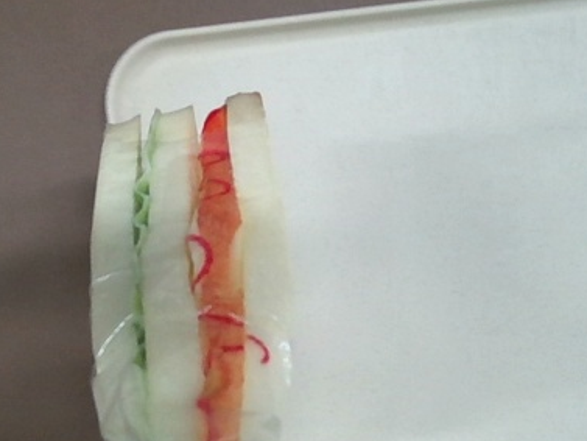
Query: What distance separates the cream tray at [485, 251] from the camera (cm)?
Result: The cream tray at [485, 251] sits about 31.8 centimetres away.
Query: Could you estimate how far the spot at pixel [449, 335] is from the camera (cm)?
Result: That's 31.9 centimetres.
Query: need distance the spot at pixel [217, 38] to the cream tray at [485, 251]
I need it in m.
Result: It's about 0.173 metres.
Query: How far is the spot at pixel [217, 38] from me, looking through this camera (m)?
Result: That's 0.298 metres.
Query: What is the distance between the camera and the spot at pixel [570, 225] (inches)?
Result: Roughly 12.6 inches from the viewpoint.
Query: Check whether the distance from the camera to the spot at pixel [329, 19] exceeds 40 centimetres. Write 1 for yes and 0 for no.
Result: 0
